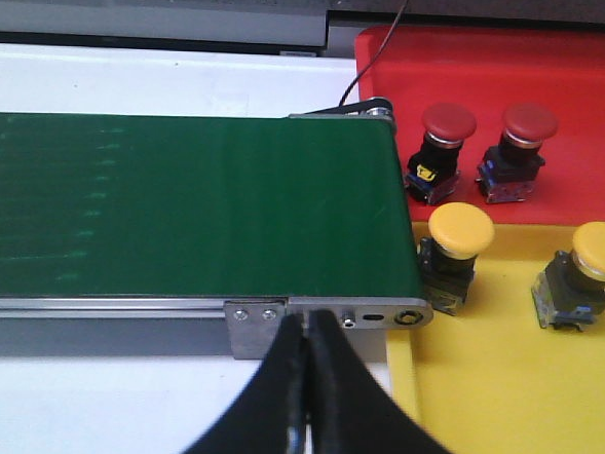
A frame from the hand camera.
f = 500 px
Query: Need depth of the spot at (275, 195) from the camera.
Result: approx. 318 mm
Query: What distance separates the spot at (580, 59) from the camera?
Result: approx. 520 mm
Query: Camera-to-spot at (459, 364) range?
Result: approx. 324 mm
